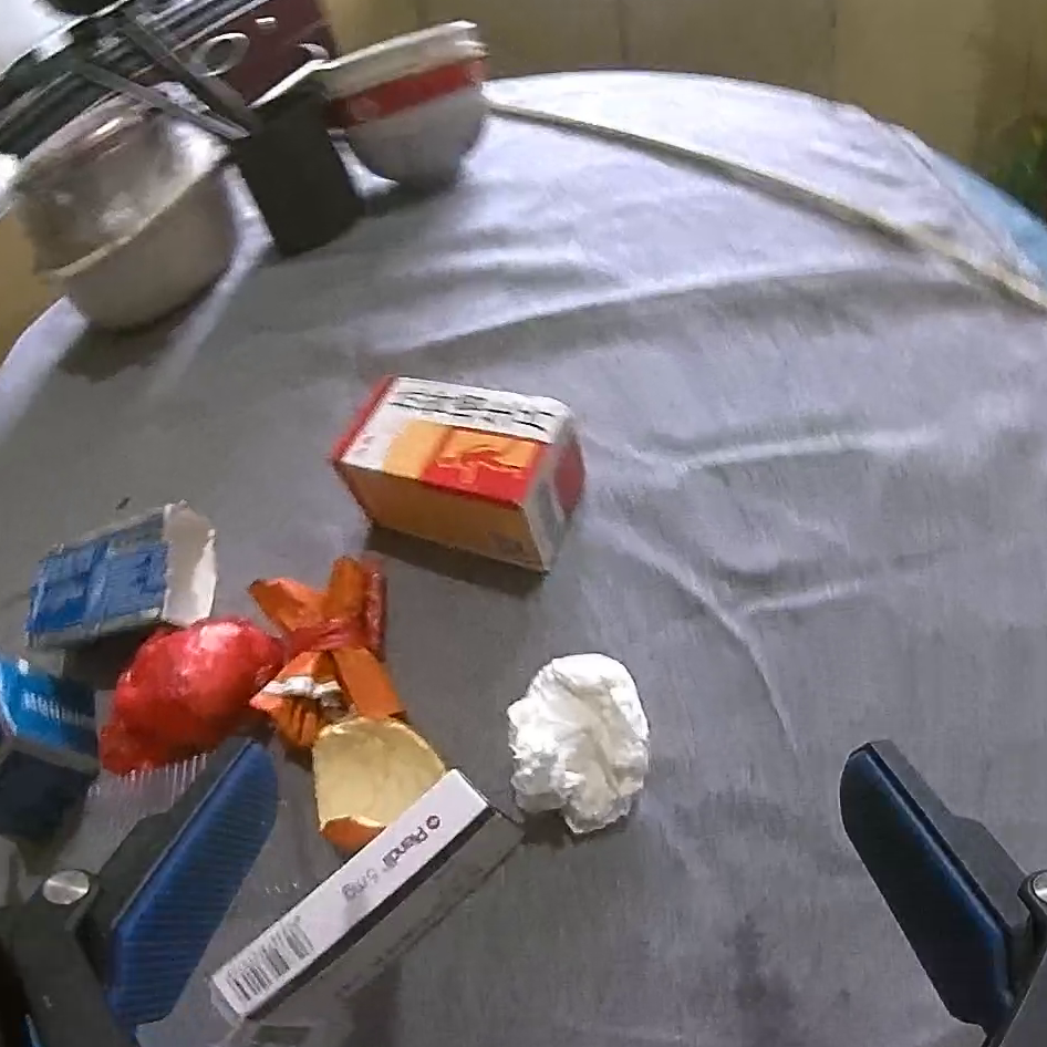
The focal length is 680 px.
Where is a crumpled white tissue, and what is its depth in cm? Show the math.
Location: (582, 742)
Edge pixels: (509, 749), (648, 740)
Size in pixels = √((648 - 509)² + (749 - 740)²) = 139 px
True size ≈ 4.1 cm
Distance = focal length · true size / size in pixels = 680 · 4.1 / 139 = 20.1 cm
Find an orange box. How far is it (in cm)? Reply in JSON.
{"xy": [462, 470], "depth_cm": 23.3}
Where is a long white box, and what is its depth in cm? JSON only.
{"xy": [365, 898], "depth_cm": 16.1}
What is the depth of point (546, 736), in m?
0.192
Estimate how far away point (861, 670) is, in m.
0.219
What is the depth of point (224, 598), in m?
0.278
